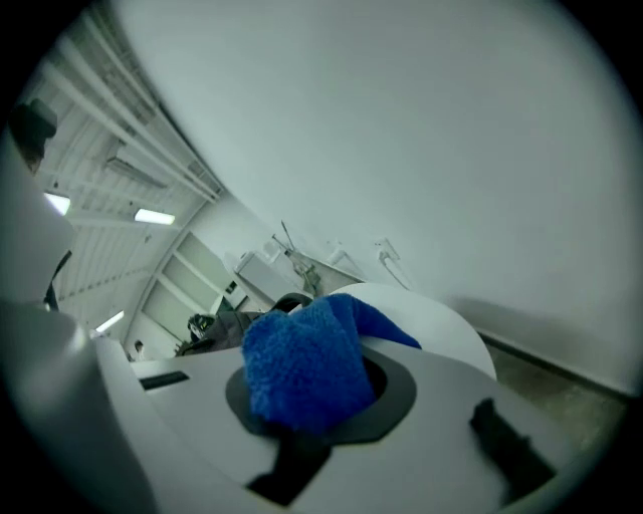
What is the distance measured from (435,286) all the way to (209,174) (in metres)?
3.755

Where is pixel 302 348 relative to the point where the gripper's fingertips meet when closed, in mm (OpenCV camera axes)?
(-2, -14, -47)

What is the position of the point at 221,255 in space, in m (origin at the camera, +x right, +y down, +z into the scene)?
(-2.929, -0.088, 3.906)

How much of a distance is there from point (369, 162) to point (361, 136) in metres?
0.048

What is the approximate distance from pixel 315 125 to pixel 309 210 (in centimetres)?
42.0

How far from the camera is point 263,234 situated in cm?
413.0

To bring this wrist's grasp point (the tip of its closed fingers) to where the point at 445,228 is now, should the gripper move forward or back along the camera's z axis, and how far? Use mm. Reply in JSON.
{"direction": "forward", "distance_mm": 113}

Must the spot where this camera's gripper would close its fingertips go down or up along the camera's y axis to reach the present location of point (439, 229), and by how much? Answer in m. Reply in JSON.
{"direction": "up", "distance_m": 0.106}

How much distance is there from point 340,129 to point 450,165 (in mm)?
184

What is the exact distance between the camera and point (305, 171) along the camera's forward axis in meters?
0.405

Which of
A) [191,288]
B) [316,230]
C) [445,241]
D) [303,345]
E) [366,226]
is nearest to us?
[303,345]

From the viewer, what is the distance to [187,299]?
3.777 meters

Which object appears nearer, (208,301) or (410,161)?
(410,161)

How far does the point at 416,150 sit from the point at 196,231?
5.182 metres

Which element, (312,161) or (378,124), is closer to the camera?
(378,124)

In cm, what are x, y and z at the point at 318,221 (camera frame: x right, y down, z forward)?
(-1.9, -17.3, 69.3)

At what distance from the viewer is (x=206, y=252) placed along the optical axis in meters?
3.803

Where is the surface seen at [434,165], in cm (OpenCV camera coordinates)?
(15.0, -12.6, 15.8)

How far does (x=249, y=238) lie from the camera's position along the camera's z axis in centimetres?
404.7

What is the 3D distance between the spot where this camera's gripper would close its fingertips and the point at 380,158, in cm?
26.2

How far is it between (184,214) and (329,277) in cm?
435.6

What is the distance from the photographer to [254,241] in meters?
4.094

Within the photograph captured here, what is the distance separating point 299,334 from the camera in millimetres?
62

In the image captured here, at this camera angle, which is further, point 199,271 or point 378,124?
point 199,271

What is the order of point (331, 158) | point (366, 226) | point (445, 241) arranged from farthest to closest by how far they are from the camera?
1. point (366, 226)
2. point (331, 158)
3. point (445, 241)

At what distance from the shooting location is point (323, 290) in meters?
1.566

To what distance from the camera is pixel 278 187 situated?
2.269ft
